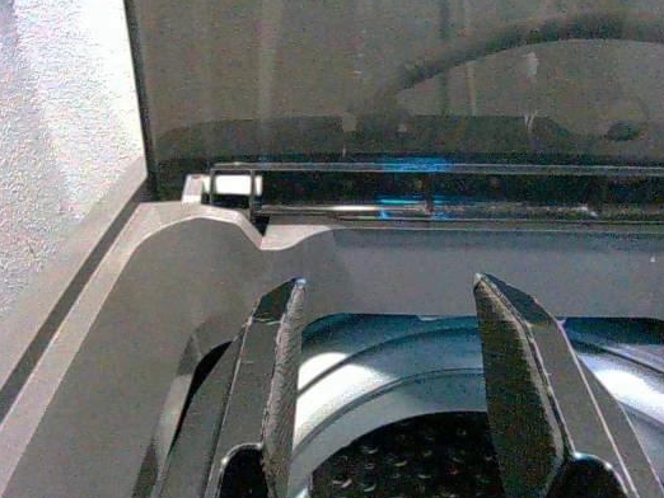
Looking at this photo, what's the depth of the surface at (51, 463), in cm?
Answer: Roughly 15.2 centimetres from the viewpoint.
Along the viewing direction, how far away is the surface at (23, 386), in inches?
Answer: It's about 6.2 inches away.
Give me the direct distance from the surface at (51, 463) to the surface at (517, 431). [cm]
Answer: Looks like 13.5 centimetres.
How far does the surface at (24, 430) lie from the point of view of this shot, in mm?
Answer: Roughly 145 millimetres from the viewpoint.
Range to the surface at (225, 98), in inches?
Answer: 10.4 inches.
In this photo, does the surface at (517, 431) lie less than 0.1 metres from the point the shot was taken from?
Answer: Yep.
